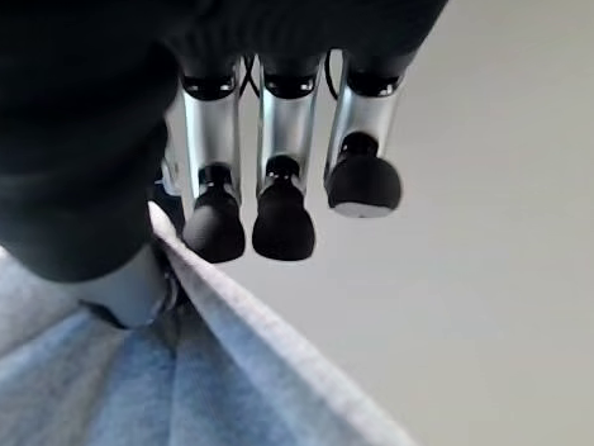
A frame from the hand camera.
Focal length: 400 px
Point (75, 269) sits 7 centimetres from the camera.
